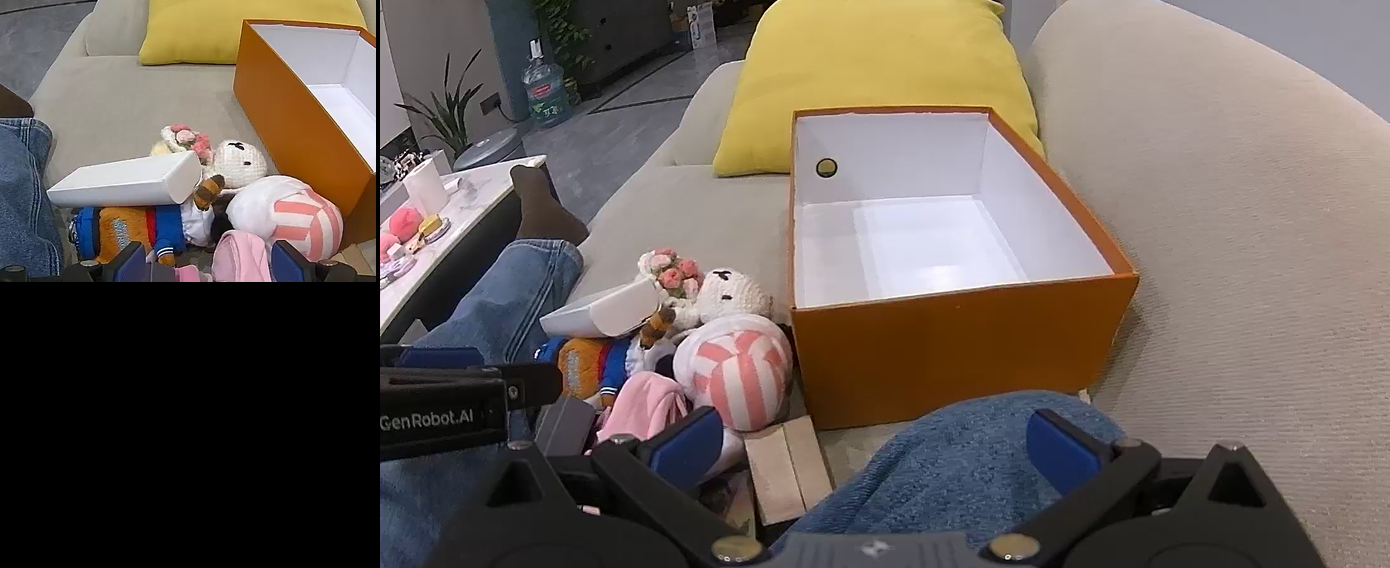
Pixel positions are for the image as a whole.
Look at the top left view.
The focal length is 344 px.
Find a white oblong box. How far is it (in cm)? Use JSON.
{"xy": [125, 181], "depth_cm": 26.8}
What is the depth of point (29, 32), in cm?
164.2
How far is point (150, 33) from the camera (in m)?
0.54
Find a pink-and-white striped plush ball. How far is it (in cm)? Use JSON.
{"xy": [300, 218], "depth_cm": 25.3}
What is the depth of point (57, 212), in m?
0.34
